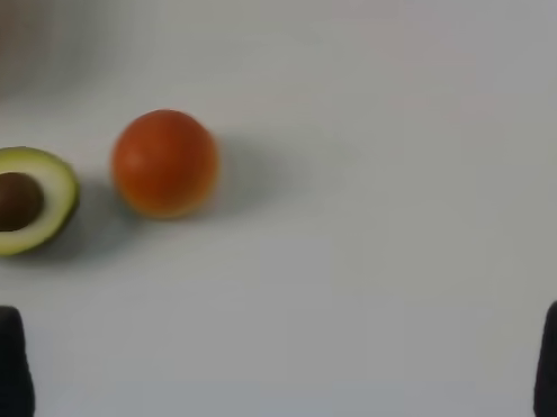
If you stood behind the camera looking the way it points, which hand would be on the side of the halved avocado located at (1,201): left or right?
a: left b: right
a: left
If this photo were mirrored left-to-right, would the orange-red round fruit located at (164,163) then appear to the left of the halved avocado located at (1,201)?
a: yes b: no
a: yes
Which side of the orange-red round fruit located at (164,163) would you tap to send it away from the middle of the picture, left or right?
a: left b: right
b: right
